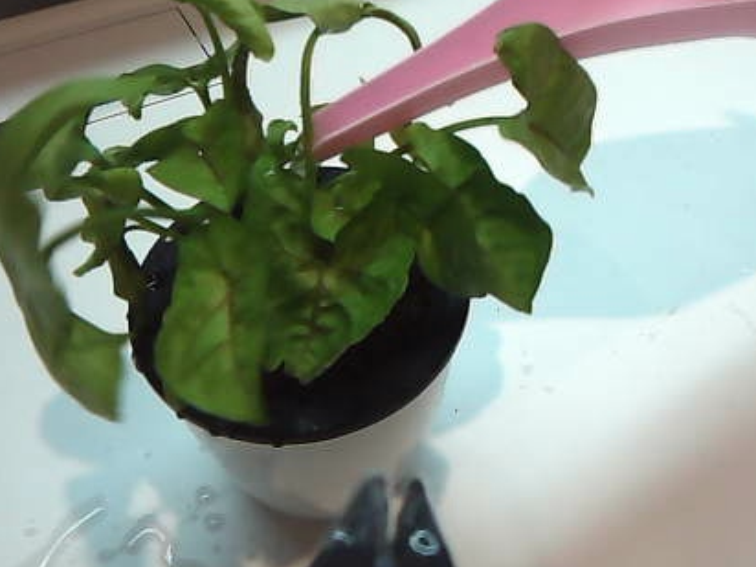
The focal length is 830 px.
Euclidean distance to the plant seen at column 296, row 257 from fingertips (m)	0.157
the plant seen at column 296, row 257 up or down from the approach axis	down
